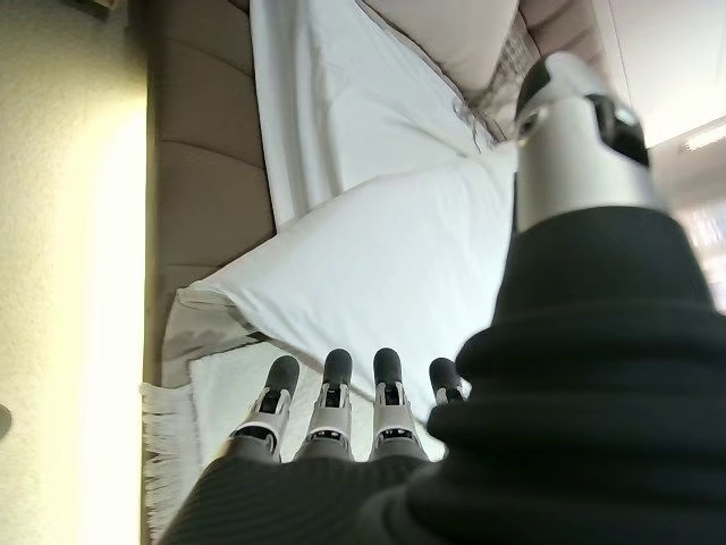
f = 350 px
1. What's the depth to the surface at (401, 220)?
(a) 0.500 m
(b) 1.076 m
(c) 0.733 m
a
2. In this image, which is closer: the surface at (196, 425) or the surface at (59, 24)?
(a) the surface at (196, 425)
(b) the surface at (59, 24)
a
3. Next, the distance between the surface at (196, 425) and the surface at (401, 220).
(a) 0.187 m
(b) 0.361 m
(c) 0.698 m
b
